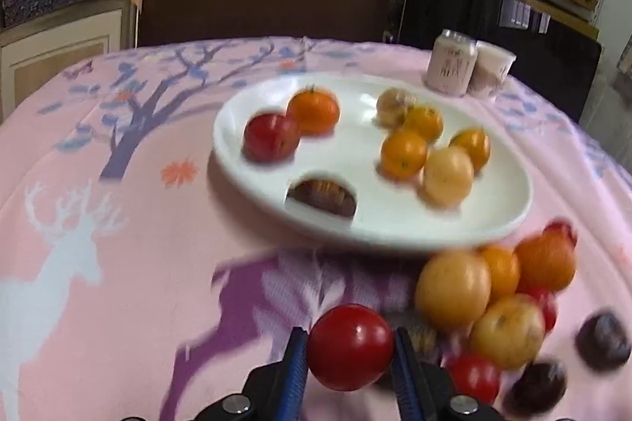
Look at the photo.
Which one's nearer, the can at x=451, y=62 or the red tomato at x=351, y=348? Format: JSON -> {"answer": "red tomato"}
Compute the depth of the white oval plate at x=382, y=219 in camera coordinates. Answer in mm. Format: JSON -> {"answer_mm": 231}
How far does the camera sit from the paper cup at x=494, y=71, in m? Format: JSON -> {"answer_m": 0.446}
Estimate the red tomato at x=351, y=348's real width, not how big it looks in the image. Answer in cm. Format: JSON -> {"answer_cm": 2.9}
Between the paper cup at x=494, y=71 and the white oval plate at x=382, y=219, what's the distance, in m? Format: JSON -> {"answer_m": 0.386}
